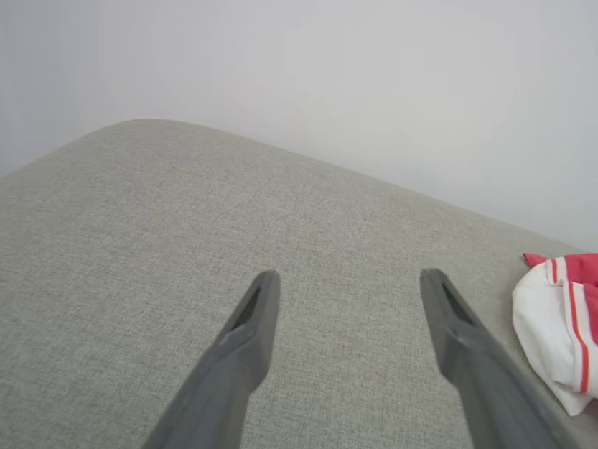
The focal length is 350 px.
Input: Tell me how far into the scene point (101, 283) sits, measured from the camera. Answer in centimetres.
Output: 24.1
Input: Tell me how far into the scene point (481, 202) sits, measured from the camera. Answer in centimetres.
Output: 61.9
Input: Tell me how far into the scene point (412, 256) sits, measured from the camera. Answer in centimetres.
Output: 31.1
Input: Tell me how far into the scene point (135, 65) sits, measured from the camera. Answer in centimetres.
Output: 60.3
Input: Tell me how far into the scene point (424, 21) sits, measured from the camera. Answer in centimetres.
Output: 48.2
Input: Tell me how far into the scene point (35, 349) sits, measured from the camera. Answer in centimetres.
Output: 20.4
